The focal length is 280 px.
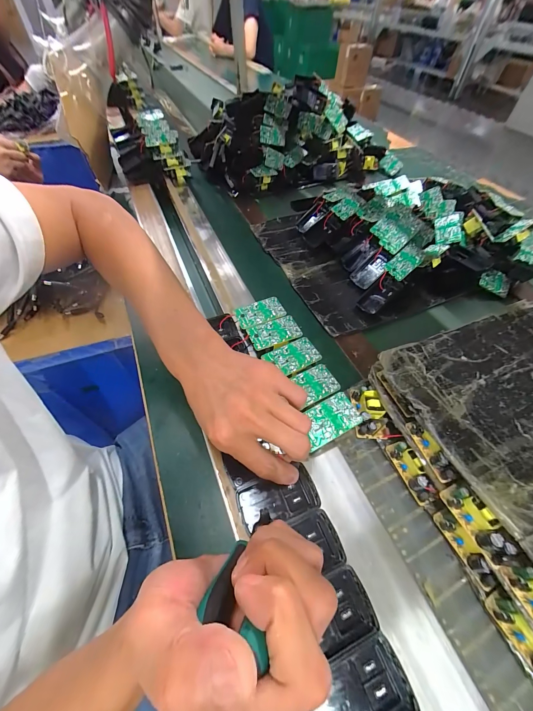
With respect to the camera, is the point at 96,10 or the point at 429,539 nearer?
the point at 429,539

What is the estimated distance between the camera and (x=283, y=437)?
212 millimetres

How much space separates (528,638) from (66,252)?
536 mm

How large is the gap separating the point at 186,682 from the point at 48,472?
12.50 inches

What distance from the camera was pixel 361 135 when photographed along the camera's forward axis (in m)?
0.760

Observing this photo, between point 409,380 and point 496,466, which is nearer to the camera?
point 496,466

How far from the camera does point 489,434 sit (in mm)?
269

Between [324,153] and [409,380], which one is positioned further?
[324,153]

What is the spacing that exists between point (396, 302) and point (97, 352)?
0.497m

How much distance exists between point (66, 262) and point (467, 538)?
484mm

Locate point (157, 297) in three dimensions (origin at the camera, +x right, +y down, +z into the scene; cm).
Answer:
(-10.9, -5.8, 27.7)

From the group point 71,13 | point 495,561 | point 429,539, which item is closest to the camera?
point 495,561

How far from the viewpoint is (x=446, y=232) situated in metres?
0.471

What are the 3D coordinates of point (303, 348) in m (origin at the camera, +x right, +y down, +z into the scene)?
(0.045, -0.008, 0.329)

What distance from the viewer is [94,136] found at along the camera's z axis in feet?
1.925

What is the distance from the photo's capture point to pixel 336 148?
71.8cm

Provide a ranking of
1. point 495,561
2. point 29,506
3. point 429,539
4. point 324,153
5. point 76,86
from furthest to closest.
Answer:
point 324,153 → point 76,86 → point 29,506 → point 429,539 → point 495,561

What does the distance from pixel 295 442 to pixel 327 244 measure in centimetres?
43.0

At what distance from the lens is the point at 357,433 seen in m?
0.328

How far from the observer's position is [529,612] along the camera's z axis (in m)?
0.215

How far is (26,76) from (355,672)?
183.2 cm

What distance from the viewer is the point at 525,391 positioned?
0.298 meters

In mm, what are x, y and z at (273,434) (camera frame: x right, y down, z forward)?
(5, 61, 212)
